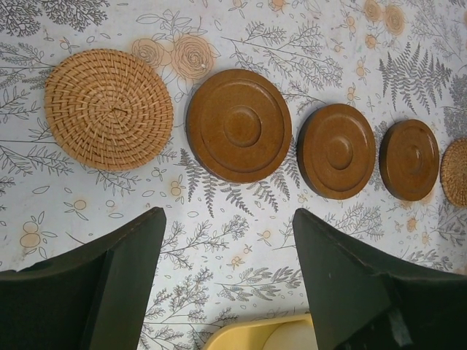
Along the viewing direction, how far away is the woven coaster near x=109, y=111 in centimetres? Tell me briefly.
It's roughly 22.7 cm from the lens.
Fingertips to the yellow tray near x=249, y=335: how far in centimetres? Tell me briefly.
My estimate: 19.9 cm.
How far past the fingertips, in the pointing direction, is the round dark-brown wooden coaster near x=409, y=152 in centimetres? Tell me briefly.
18.6 cm from the fingertips.
sideways move needed to align with the round dark-brown wooden coaster near x=409, y=152 in centimetres? Tell me briefly.
23.7 cm to the right.
In which lateral direction, left or right, does the woven coaster near x=109, y=111 sit relative to the gripper? Tell me briefly.
From what I can see, left.
